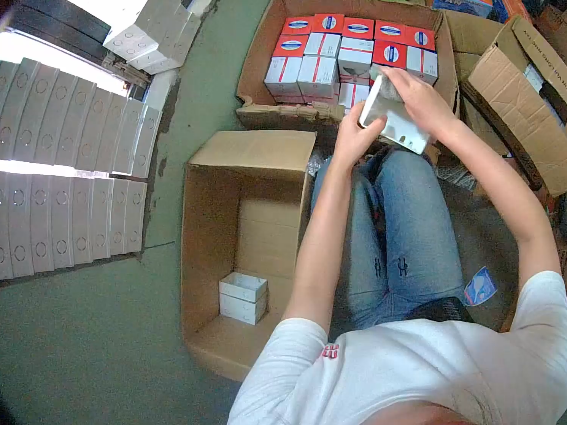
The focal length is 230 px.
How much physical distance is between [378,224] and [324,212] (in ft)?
0.525

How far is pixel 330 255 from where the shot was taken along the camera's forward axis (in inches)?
14.51

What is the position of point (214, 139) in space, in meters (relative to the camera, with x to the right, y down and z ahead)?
(-0.178, -0.186, 0.561)

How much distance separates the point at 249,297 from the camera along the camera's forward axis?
686 millimetres

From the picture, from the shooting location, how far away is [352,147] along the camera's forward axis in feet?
1.209

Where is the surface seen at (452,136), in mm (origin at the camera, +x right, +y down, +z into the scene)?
(247, -115, 267)

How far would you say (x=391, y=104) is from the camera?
0.375 m

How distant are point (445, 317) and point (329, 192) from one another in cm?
34.8

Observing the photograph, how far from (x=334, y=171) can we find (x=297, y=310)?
0.232 meters

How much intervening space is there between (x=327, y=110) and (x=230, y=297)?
632mm

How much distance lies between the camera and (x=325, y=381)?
8.06 inches

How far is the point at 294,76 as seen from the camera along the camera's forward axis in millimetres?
721

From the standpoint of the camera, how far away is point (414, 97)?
0.281 metres

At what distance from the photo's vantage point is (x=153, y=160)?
404 mm

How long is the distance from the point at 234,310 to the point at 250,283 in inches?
4.22

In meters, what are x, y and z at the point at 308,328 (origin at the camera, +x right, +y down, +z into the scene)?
(0.030, 0.154, 0.281)

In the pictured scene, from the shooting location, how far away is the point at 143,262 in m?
0.416
